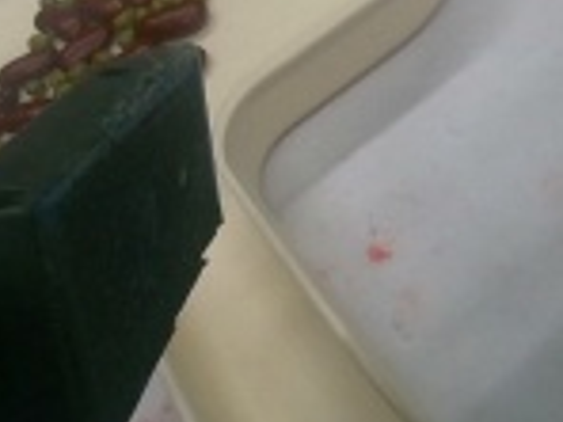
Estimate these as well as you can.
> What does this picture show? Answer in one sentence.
A blurry close-up shows a dark gripper part on the left, a pile of reddish-brown and green beans behind it, and a cream-rimmed tray with a pale, red-marked bottom on the right.
> Which one is more in the foreground, the beans @ <138, 1> or the surface at <393, 290>?
the surface at <393, 290>
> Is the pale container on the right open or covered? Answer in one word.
Open
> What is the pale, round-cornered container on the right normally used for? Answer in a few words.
Holding or carrying things
